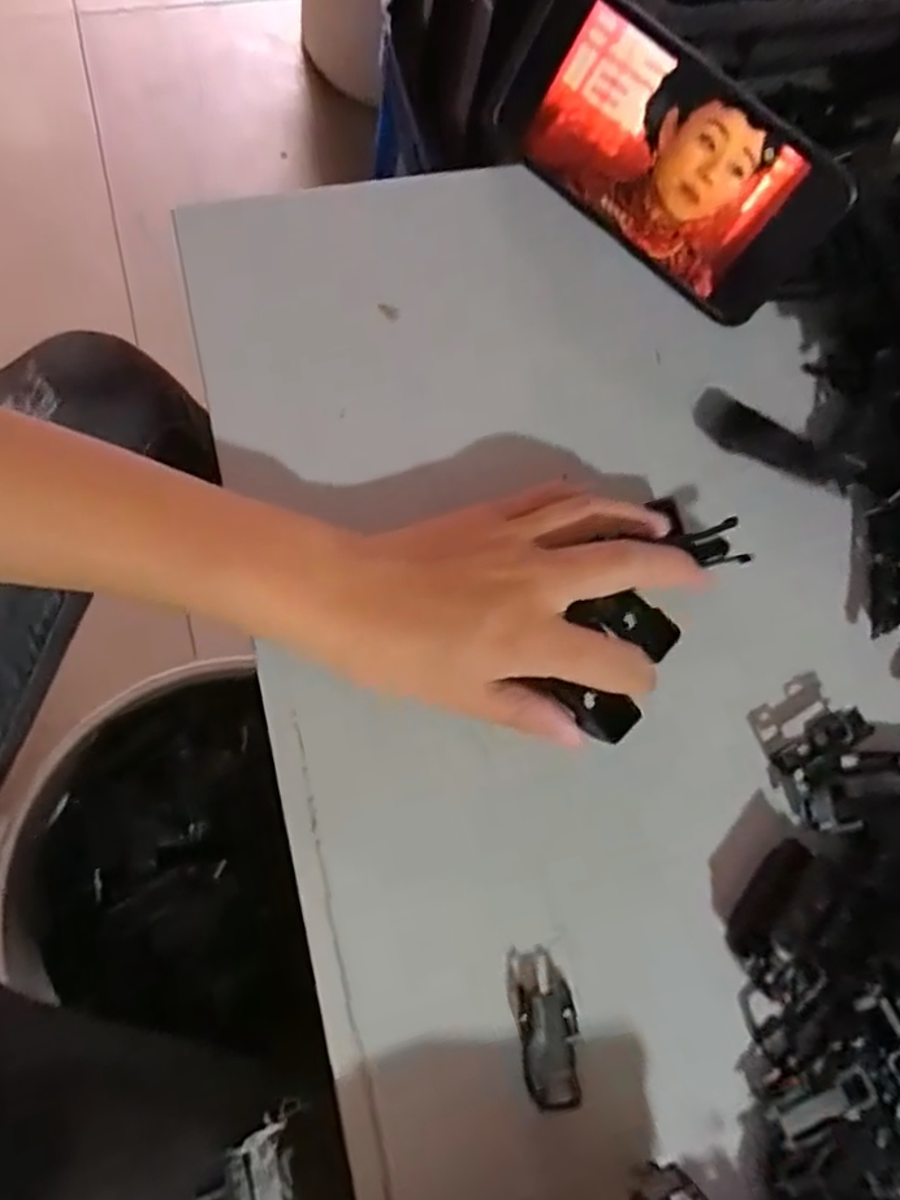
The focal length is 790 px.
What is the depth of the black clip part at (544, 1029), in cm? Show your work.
Opposite edges: (532, 948), (562, 1111)
Real size ≈ 6.2 cm
Size in the image = √((562 - 532)² + (1111 - 948)²) = 166 px
Depth = focal length × real size / size in the image = 790 × 6.2 / 166 = 29.5 cm
